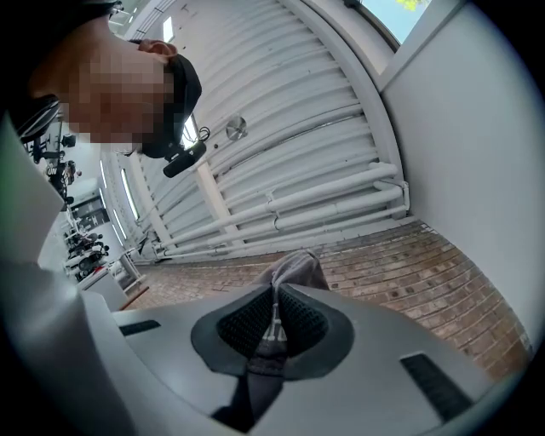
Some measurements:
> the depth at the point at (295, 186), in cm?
130.7 centimeters
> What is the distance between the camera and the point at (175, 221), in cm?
213.2 centimeters
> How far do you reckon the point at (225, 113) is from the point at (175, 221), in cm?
208.0 centimeters
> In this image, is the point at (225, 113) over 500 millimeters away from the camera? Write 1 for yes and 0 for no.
1
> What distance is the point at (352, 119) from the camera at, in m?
0.915 meters
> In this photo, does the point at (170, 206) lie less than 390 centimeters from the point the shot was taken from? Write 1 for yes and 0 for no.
1
